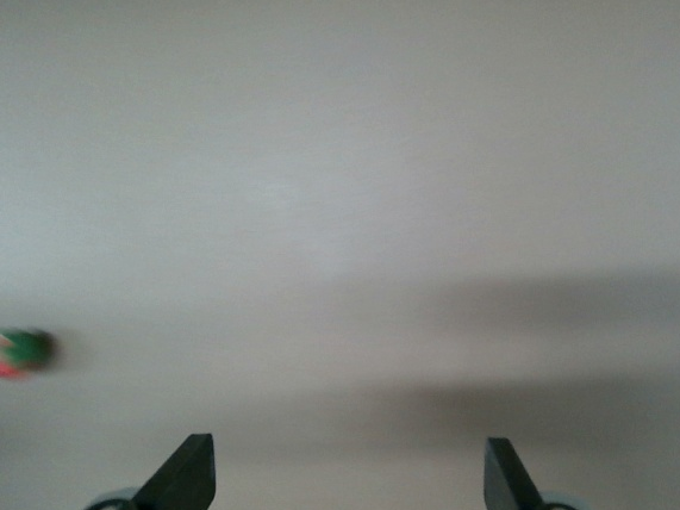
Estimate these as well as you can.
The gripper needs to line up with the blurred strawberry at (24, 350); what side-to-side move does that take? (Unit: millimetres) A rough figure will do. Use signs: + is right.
-229

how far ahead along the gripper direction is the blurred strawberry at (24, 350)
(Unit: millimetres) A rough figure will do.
144

